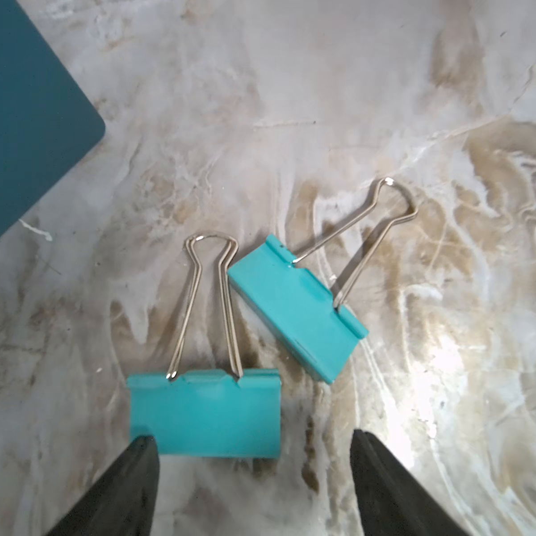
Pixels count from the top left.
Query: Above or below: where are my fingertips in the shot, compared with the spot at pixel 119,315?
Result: Below.
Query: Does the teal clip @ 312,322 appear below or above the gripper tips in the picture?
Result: Above.
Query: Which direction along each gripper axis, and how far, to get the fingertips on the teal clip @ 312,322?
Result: 2.0 cm to the right, 2.7 cm up, 2.6 cm forward.
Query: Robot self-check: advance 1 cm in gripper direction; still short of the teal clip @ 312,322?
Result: Yes.
